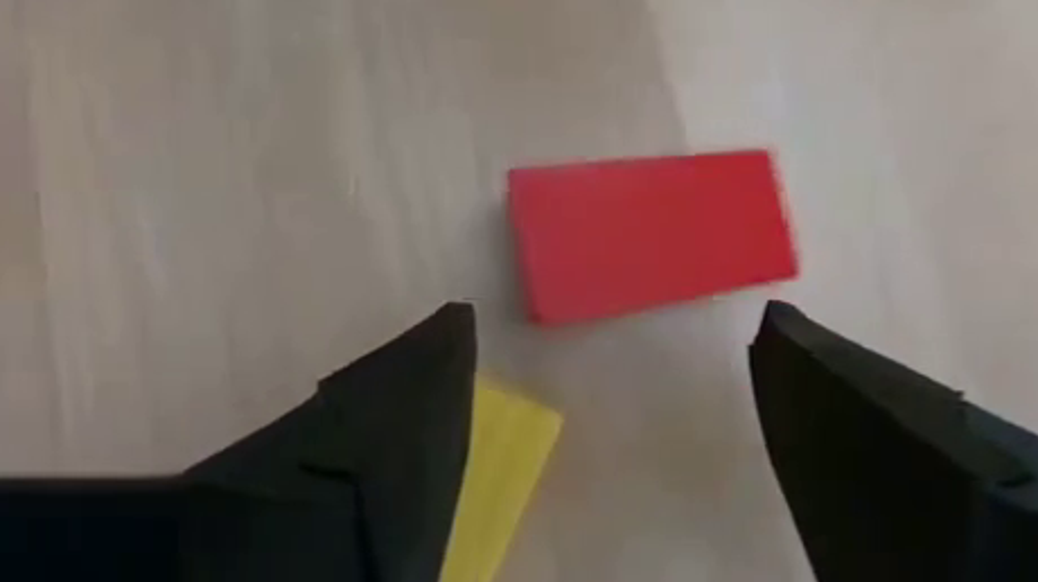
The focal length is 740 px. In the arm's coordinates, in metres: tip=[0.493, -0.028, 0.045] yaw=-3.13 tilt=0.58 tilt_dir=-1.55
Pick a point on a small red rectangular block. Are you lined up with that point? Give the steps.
Small red rectangular block: at (653, 235)
Spot straight below the gripper: (608, 340)
Gap right in the picture ≈ 0.007 m
Gap up in the picture ≈ 0.020 m
Picture right, in the arm's axes = (cos(yaw), sin(yaw)) = (cos(-3.13), sin(-3.13)) = (-1.000, -0.012)
Picture up, in the arm's axes = (-sin(yaw), cos(yaw)) = (0.012, -1.000)
Move = gap right × picture right + gap up × picture up = 0.007 × (-1.000, -0.012) + 0.020 × (0.012, -1.000) = (-0.007, -0.020) m
Goal = tip + move = (0.493, -0.028) + (-0.007, -0.020) = (0.486, -0.048) m
Distance to move = √((-0.007)² + (-0.020)²) = 0.021 m
Lined up (within 0.02 m)? 0.021 ≥ 0.02, so no
